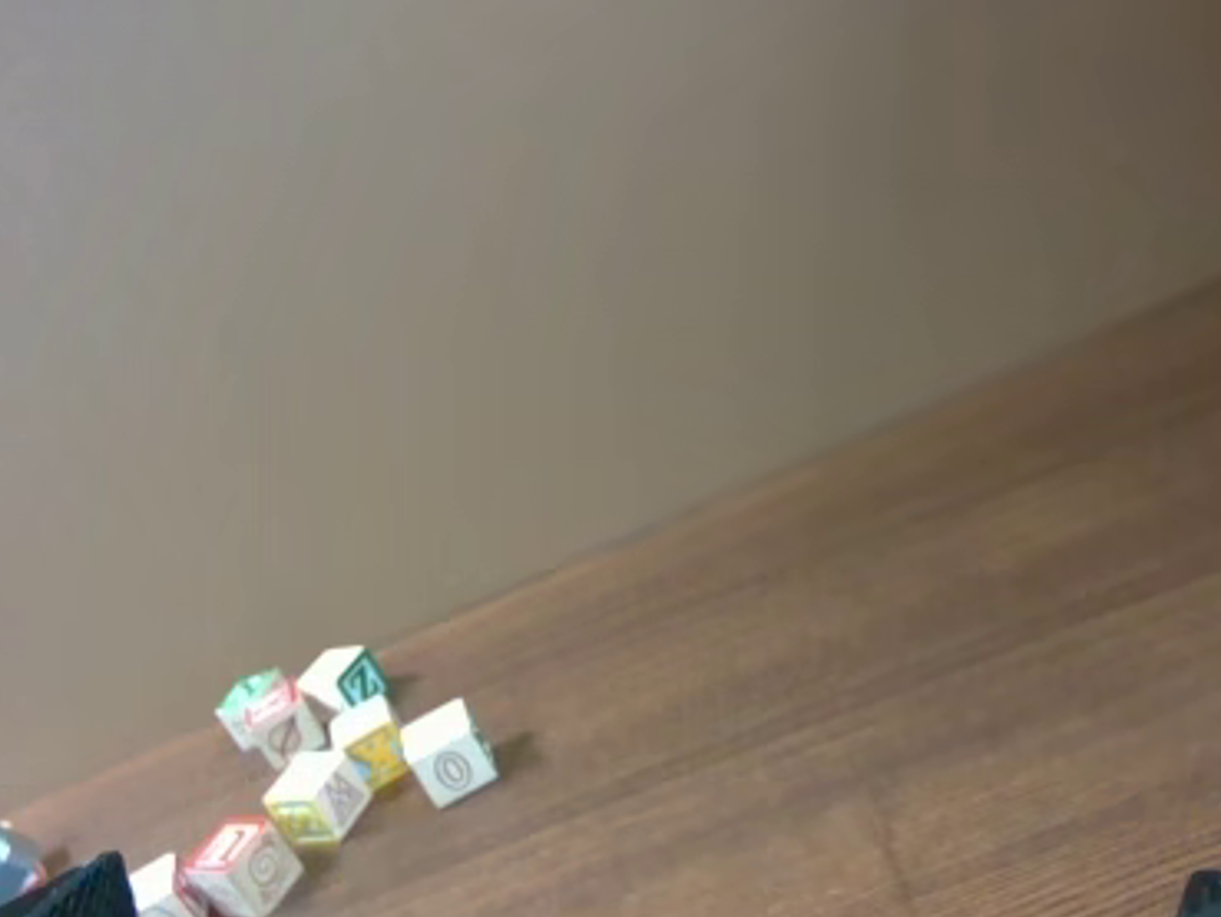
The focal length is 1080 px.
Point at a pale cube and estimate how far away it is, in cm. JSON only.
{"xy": [319, 796], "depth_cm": 47.3}
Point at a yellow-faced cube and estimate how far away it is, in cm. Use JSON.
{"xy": [365, 729], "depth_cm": 49.6}
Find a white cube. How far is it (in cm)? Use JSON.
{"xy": [445, 746], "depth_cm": 46.1}
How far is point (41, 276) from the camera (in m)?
0.55
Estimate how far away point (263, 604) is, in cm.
63.7
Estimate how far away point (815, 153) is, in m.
0.57
